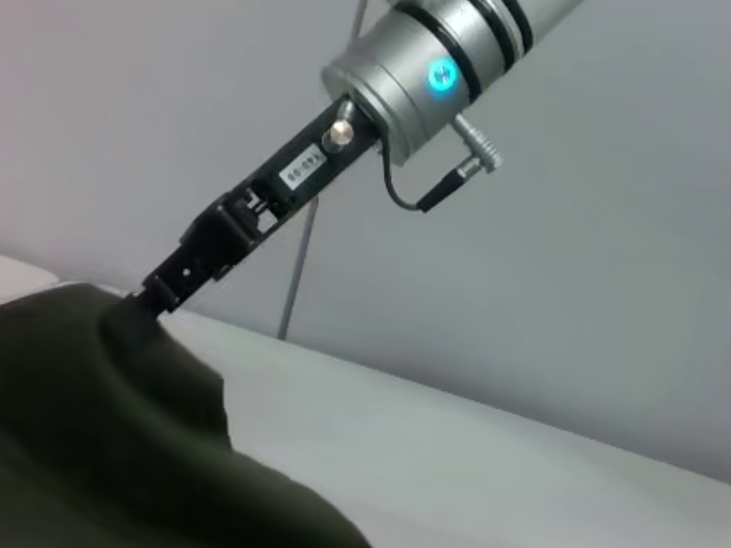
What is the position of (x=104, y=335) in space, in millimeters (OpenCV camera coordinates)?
(-123, 29, 521)

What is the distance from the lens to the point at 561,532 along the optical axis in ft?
2.071

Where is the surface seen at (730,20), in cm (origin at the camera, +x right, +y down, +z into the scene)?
(25.5, -17.8, 75.1)

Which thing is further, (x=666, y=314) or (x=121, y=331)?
(x=666, y=314)

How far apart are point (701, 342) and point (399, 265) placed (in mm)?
233

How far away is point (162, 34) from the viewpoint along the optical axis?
84.4 cm

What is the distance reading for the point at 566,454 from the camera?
0.766 metres

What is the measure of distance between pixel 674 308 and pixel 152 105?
1.410 feet

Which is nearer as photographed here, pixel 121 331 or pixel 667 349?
pixel 121 331

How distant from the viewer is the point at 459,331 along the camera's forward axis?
83.2 centimetres

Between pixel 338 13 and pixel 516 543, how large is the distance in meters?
0.416

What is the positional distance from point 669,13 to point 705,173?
4.59 inches

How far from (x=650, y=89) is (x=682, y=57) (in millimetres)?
31

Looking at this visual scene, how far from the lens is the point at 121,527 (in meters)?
0.503

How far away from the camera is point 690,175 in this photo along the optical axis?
0.775m

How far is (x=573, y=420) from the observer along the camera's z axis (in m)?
0.822

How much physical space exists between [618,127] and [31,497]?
480 millimetres

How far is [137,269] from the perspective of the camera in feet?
2.905

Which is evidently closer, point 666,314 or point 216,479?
point 216,479

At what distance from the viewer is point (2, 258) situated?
2.935 feet

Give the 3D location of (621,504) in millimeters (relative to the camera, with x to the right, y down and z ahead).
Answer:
(166, 150, 698)
